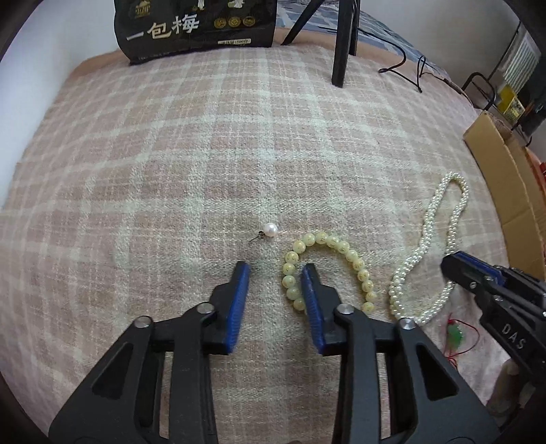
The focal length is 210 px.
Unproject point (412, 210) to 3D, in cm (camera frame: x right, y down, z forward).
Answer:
(11.2, -0.3, 14.4)

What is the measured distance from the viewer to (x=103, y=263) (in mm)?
104

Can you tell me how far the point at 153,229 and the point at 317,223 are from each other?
106 millimetres

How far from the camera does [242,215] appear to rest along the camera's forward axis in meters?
0.129

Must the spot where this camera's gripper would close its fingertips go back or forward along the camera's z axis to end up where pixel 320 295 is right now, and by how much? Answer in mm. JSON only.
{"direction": "back", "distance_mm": 43}

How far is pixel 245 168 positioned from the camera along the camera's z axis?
0.143 meters

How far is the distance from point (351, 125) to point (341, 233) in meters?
0.108

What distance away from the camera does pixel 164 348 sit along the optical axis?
61 mm

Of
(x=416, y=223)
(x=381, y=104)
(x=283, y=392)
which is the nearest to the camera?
(x=283, y=392)

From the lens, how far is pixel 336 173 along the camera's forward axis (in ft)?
0.489

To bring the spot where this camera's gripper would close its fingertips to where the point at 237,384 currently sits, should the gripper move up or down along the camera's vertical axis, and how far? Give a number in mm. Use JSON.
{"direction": "down", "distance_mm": 60}

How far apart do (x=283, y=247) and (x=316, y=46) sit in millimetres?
322

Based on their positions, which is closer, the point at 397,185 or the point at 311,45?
the point at 397,185

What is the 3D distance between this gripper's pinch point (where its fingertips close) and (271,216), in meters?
0.034

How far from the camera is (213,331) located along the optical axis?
0.068 meters

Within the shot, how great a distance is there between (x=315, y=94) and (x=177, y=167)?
153 mm

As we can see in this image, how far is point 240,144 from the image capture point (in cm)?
15.1

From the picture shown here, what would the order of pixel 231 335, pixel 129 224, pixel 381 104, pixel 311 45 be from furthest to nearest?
pixel 311 45 > pixel 381 104 > pixel 129 224 > pixel 231 335

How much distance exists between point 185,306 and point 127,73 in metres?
0.316

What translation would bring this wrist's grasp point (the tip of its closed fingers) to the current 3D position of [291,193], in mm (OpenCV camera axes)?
(12, -49, 8)

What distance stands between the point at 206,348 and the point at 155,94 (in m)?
0.234

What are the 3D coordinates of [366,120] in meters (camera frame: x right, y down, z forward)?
(0.093, -0.094, 0.181)

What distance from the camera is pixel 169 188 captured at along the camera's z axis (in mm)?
132

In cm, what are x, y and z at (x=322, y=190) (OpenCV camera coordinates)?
(3.4, -1.7, 14.2)

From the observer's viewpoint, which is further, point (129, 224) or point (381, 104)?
point (381, 104)

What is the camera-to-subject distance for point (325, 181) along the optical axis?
0.145 meters

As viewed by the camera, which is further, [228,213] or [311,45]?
[311,45]
